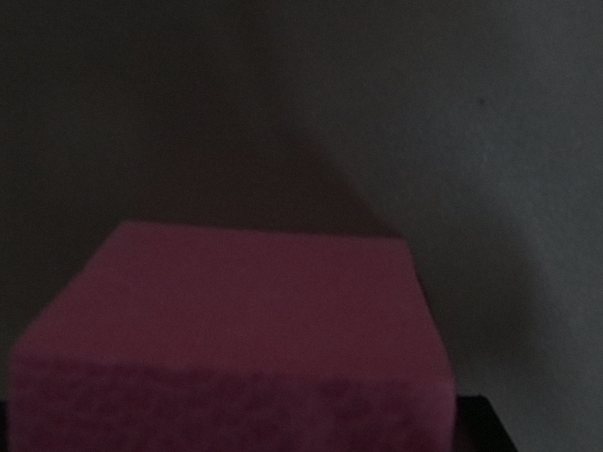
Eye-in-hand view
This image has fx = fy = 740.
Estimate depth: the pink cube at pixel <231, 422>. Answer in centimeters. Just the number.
9.8
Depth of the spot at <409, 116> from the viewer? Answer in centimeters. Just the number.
14.4
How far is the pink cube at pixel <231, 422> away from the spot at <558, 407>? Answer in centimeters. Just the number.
8.9
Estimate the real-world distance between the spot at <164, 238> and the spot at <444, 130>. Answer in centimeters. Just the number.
5.8
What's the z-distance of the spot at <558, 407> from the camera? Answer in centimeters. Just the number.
16.0
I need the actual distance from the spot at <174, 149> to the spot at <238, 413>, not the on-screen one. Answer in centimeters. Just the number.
6.6
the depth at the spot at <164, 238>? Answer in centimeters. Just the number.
14.2
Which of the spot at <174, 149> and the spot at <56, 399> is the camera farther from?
spot at <174, 149>
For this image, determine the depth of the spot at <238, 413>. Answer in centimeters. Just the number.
9.7
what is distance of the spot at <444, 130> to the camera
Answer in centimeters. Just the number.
14.4
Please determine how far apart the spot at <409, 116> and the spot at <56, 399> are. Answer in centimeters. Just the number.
8.3
